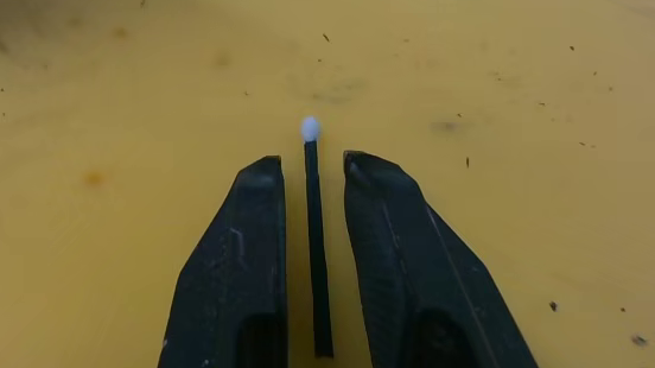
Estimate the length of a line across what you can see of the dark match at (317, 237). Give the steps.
Actual size ≈ 5.6 cm
Edges: (310, 116), (324, 356)
Size in pixels = √((324 - 310)² + (356 - 116)²) = 240 px
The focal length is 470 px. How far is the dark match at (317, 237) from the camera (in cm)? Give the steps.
Distance from the camera = focal length × actual size / size in pixels = 470 × 5.6 / 240 = 11.0 cm
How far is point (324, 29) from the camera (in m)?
0.148
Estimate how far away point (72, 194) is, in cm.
10.8
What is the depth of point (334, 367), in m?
0.085
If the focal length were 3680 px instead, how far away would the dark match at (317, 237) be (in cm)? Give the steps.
Distance from the camera = focal length × actual size / size in pixels = 3680 × 5.6 / 240 = 85.9 cm
